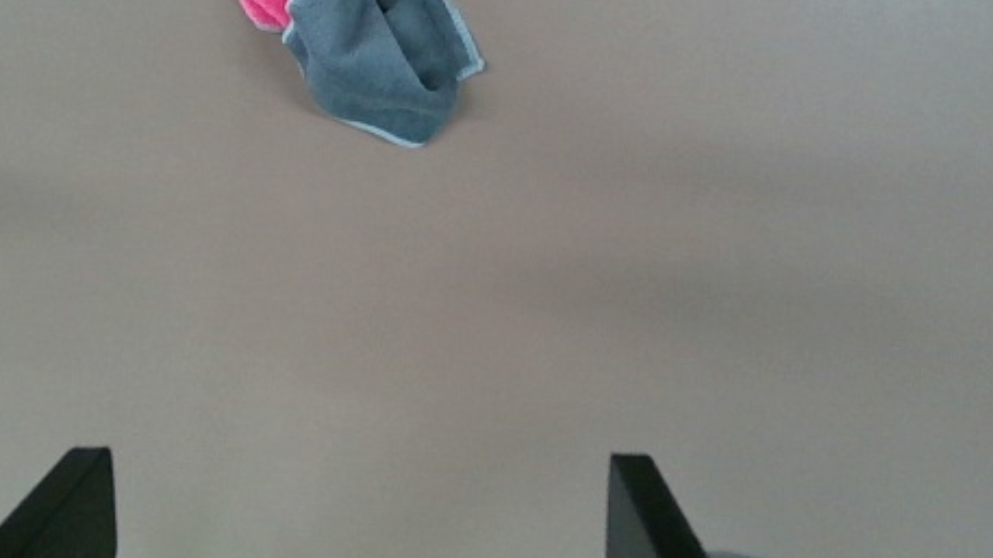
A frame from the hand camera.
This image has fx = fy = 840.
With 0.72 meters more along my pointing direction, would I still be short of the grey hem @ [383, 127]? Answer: no
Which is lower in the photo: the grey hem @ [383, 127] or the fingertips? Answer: the fingertips
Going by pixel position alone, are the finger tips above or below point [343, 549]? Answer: above
